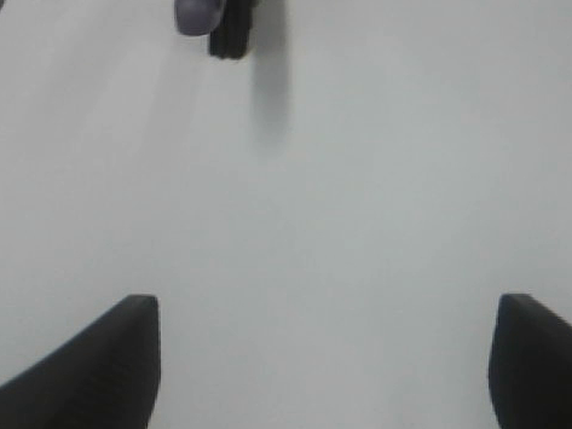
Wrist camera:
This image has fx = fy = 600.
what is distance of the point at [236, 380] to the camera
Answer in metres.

It's roughly 0.370m from the lens.

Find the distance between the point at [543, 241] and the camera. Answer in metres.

Roughly 0.414m from the viewpoint.

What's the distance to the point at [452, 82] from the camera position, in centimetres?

51.3cm.

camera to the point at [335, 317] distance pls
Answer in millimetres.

It's about 390mm away.

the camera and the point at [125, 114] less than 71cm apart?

Yep

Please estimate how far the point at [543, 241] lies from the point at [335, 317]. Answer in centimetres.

Straight line: 15.7cm.

